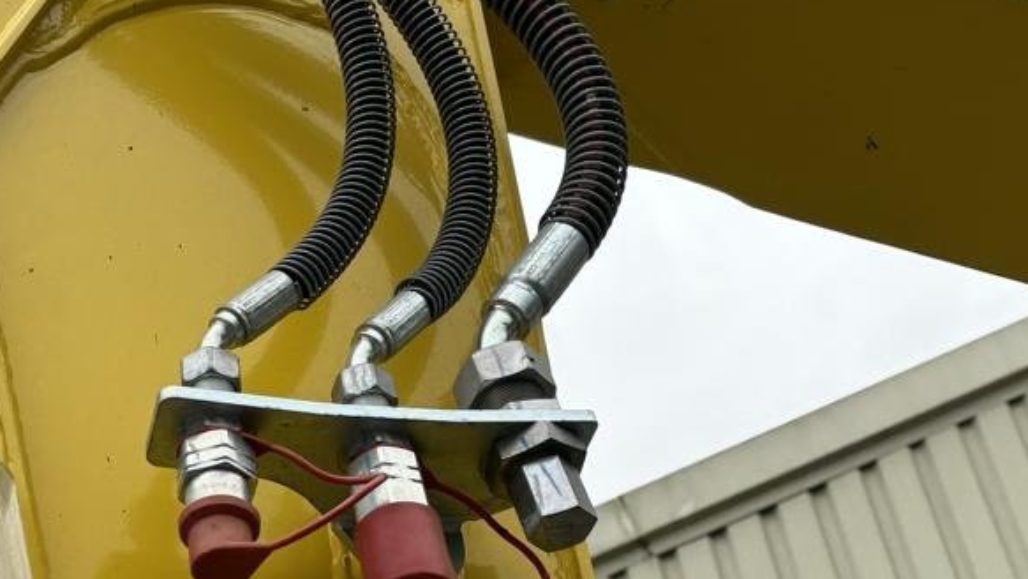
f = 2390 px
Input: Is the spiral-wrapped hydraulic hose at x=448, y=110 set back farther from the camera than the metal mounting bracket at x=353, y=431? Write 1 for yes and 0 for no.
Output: 1
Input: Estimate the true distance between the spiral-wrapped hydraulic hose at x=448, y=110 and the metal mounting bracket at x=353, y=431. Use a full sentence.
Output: From the spiral-wrapped hydraulic hose at x=448, y=110 to the metal mounting bracket at x=353, y=431 it is 29 centimetres.
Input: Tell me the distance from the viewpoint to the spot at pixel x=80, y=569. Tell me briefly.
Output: The spot at pixel x=80, y=569 sits 129 centimetres from the camera.
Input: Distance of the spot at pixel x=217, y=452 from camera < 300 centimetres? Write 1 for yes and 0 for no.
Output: 1
